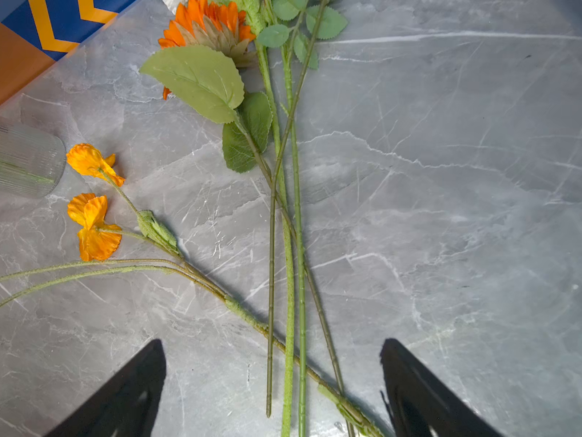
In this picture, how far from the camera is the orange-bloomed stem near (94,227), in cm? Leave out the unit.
26.4
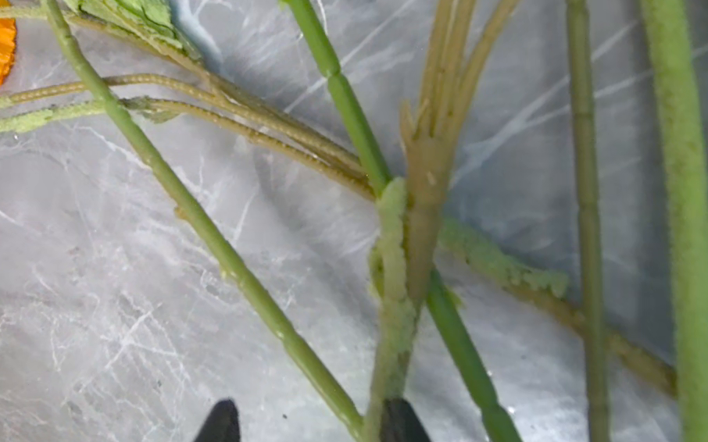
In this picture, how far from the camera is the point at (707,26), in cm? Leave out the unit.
9.9
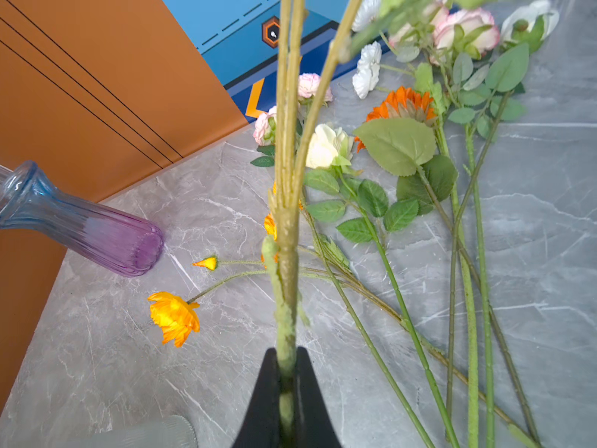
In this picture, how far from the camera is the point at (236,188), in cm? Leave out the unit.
46.6
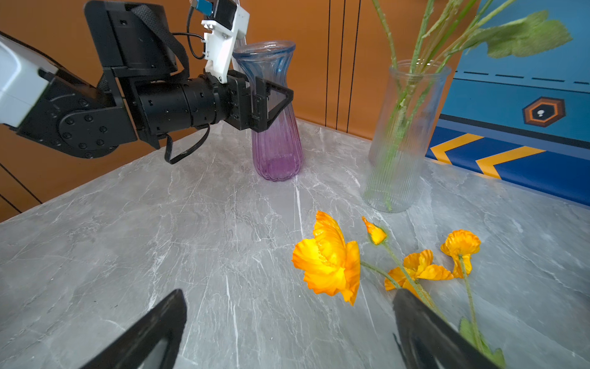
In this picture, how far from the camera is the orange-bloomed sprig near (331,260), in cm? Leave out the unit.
15.1
